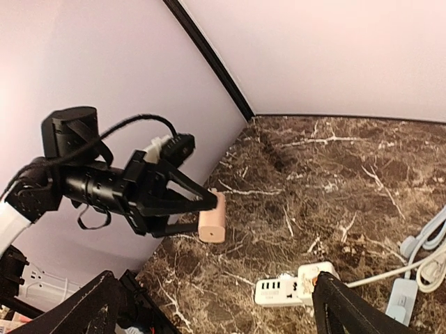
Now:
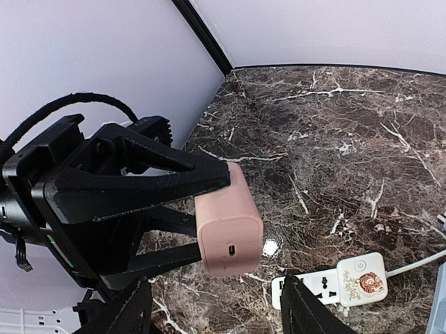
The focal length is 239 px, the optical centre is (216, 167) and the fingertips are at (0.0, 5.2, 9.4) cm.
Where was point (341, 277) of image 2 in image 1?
[300, 277]
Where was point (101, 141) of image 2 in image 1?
[158, 174]
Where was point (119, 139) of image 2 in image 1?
[167, 173]
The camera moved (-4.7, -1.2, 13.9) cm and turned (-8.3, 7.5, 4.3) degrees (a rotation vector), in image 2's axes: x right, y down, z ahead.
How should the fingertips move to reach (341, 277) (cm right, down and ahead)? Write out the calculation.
Match in image 1: (300, 277)
Lens distortion: too large to triangulate
Depth ≈ 22.5 cm
Right of the camera ≈ 14.1 cm
Down from the camera ≈ 12.4 cm
From the fingertips = (right, down, depth) - fingertips = (14.1, 12.4, 22.5) - (0.0, 5.2, 9.4) = (14.1, 7.2, 13.1) cm
Would the fingertips close on that exact spot? no
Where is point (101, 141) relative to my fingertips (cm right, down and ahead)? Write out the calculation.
Match in image 1: (158, 174)
Lens distortion: too large to triangulate
Depth ≈ 11.9 cm
Right of the camera ≈ -6.2 cm
Down from the camera ≈ -1.4 cm
From the fingertips = (right, down, depth) - fingertips = (-6.2, -1.4, 11.9) - (0.0, 5.2, 9.4) = (-6.2, -6.6, 2.5) cm
Would the fingertips close on that exact spot? no
